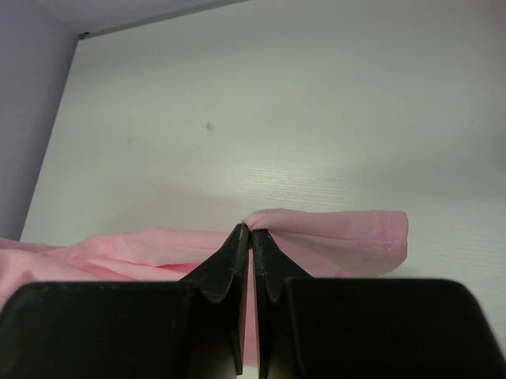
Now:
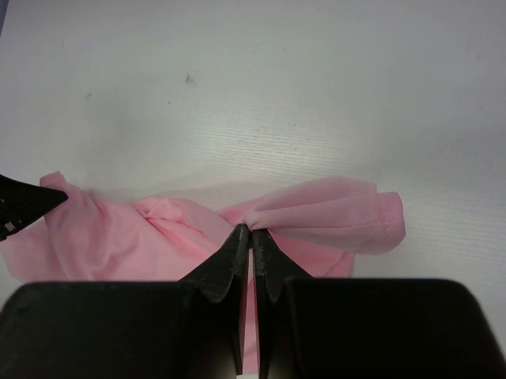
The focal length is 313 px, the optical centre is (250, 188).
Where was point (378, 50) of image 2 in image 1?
[358, 99]
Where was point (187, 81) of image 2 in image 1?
[208, 128]
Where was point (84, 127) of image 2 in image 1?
[124, 166]
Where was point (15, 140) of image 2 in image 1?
[68, 178]
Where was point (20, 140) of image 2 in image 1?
[72, 178]
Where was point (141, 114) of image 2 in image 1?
[170, 155]
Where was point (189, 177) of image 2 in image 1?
[208, 205]
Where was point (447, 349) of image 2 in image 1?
on the gripper
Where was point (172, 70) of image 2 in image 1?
[196, 119]
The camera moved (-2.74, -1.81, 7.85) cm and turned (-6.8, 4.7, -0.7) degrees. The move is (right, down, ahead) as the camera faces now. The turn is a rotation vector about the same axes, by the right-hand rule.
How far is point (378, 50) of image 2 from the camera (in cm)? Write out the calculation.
Match in image 1: (358, 99)
Lens distortion: small
Without the rotation = (358, 99) rotated by (6.8, -4.7, 0.7) degrees = (335, 61)
Shift in x = 335 - 378 = -43 px
Pixels from centre = 335 - 250 = 85 px
Depth = (focal length · move right - pixels from centre · move ahead) / shift = (313 · (-2.74) - 85 · 7.85) / (-43) = (-857.62 - 667.25) / (-43) = -1524.87 / (-43) = 35.5 cm
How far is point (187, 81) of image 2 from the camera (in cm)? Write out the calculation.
Match in image 1: (208, 128)
Lens distortion: small
Without the rotation = (208, 128) rotated by (6.8, -4.7, 0.7) degrees = (181, 86)
Shift in x = 181 - 187 = -6 px, too small to triangulate
Depth ≈ 44.4 cm
